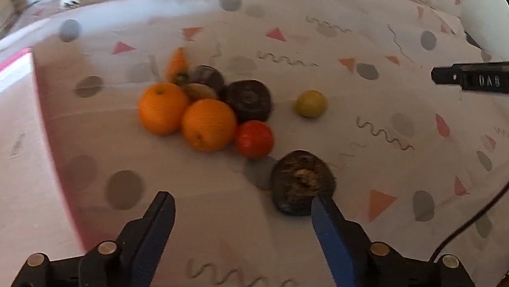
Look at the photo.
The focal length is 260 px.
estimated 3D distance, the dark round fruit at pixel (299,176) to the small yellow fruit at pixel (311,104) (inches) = 3.0
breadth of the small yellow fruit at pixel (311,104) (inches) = 1.1
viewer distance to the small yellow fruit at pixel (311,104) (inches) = 8.7
